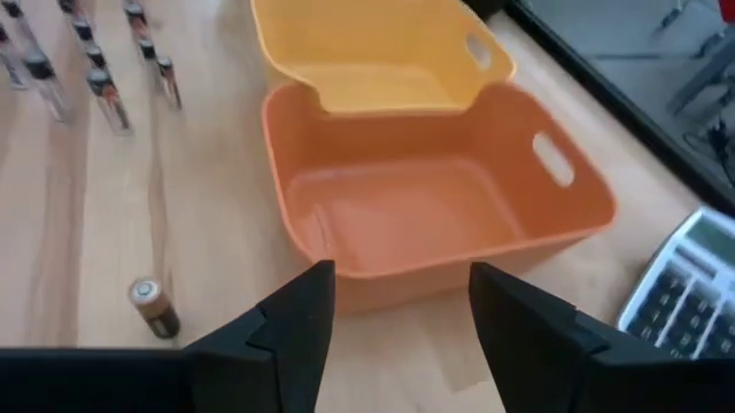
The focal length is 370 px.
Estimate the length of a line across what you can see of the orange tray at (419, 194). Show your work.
Physical size ~ 20.3 cm
Opposite edges: (282, 209), (569, 137)
Size in pixels = sqrt((569 - 282)**2 + (209 - 137)**2) = 296 px
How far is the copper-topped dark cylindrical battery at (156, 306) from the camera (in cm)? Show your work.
Physical size ~ 1.4 cm
Opposite edges: (142, 317), (167, 299)
Size in pixels = sqrt((167 - 142)**2 + (317 - 299)**2) = 31 px
Distance = focal length * physical size / size in pixels = 370 * 1.4 / 31 = 16.7 cm
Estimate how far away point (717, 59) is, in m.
2.082
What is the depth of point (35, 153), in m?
0.252
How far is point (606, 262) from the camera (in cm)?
29.4
